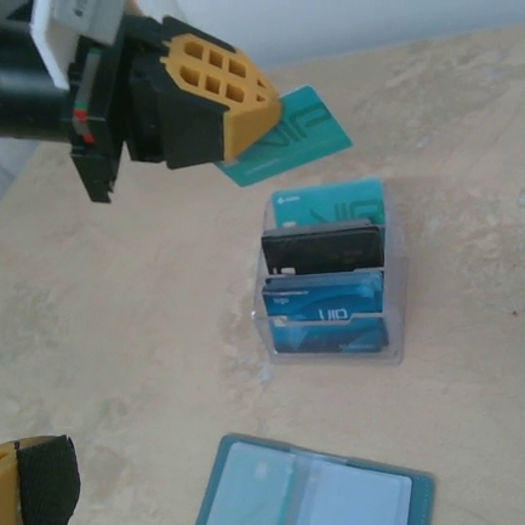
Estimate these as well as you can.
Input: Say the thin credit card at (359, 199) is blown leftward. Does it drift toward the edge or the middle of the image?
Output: the middle
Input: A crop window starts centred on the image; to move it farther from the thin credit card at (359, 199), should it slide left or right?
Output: left
